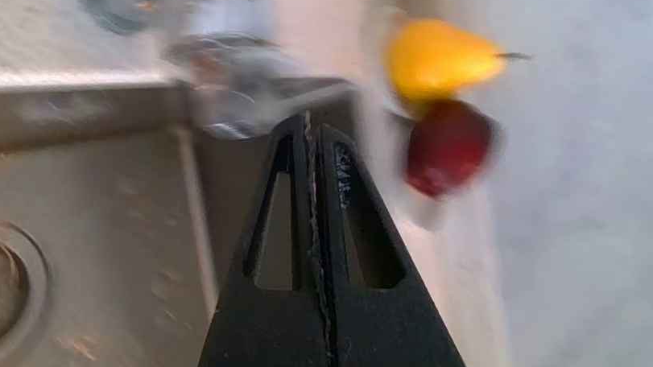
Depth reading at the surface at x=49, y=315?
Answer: 16 inches
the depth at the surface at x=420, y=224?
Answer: 19 inches
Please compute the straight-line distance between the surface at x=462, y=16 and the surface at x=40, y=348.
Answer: 19 inches
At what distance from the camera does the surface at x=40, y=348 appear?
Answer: 15 inches
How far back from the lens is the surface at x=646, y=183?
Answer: 19 inches
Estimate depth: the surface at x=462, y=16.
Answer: 21 inches
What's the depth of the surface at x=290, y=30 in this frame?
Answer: 14 inches
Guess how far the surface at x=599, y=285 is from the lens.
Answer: 20 inches
